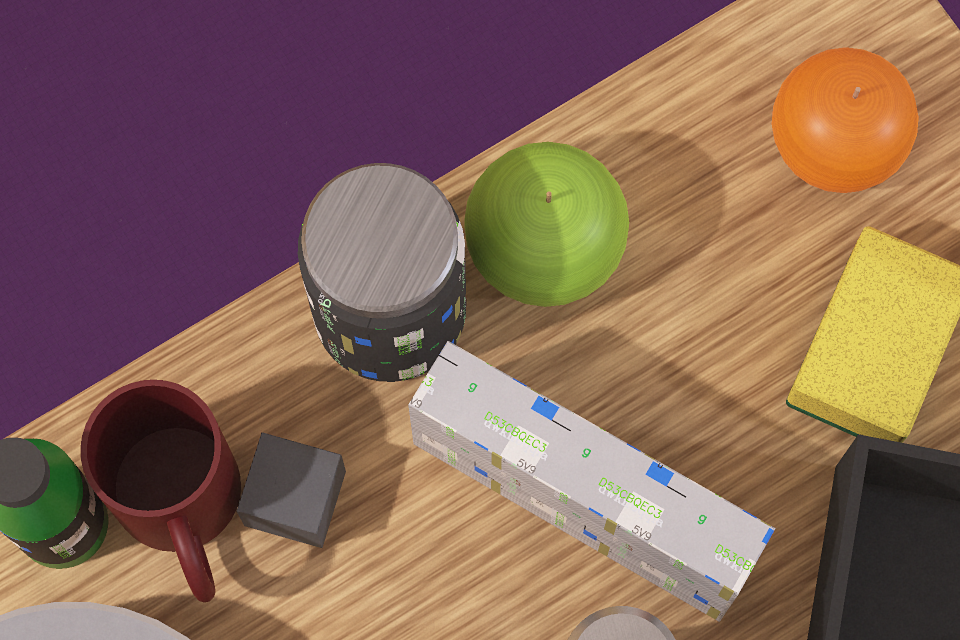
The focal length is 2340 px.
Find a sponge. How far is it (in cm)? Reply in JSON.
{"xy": [879, 339], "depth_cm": 116.6}
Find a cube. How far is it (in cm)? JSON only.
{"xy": [291, 490], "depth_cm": 114.3}
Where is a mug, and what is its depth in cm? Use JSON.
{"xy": [161, 468], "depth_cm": 118.4}
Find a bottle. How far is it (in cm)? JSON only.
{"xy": [48, 504], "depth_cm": 107.6}
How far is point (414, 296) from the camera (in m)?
1.079
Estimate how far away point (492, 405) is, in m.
1.106
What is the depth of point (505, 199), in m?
1.151
